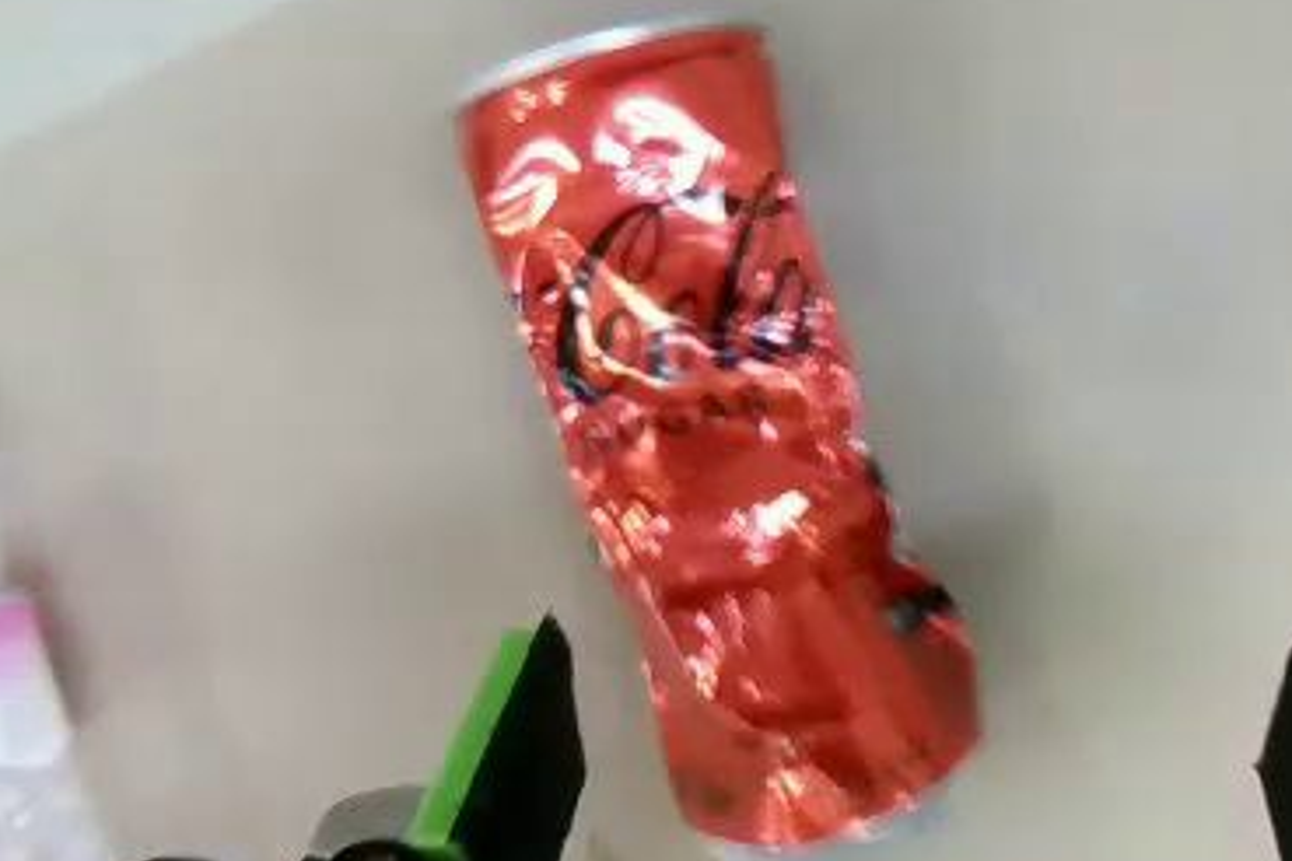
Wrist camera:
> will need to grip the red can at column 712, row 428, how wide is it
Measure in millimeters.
About 44 mm, judging by the image.
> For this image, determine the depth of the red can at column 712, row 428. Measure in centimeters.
17.9 cm.
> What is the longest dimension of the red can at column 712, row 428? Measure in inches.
Looks like 4.7 in.
